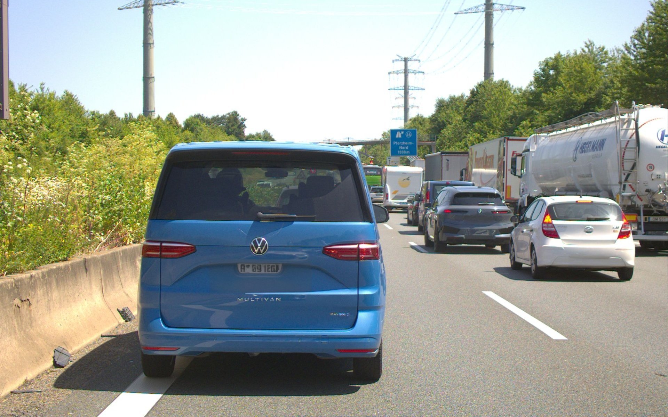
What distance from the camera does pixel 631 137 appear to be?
30091 millimetres

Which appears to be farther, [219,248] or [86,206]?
[86,206]

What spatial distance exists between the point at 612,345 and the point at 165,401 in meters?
5.26

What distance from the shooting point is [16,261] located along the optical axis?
927 centimetres

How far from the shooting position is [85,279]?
457 inches

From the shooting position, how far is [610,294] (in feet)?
59.5

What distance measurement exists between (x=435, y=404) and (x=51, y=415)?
266cm

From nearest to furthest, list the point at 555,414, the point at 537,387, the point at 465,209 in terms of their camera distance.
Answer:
the point at 555,414 < the point at 537,387 < the point at 465,209

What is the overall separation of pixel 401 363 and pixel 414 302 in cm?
572

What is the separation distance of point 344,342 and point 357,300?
316mm

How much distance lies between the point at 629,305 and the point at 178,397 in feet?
30.0

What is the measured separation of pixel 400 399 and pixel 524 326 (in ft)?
16.7

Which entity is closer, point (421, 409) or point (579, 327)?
point (421, 409)

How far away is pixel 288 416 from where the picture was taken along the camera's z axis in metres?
7.95

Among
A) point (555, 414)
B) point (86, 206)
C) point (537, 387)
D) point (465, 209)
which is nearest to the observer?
point (555, 414)

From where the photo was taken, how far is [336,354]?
8488 mm

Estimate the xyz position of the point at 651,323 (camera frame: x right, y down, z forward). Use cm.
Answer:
(379, 140, 1411)

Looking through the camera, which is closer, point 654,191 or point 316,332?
point 316,332

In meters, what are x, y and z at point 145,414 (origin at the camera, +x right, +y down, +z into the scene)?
(-1.24, 1.39, 7.93)

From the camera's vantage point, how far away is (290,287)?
339 inches

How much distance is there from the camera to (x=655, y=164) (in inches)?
1165

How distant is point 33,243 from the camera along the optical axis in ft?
33.2

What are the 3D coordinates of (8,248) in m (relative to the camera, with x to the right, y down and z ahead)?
(-2.54, 0.35, 9.38)
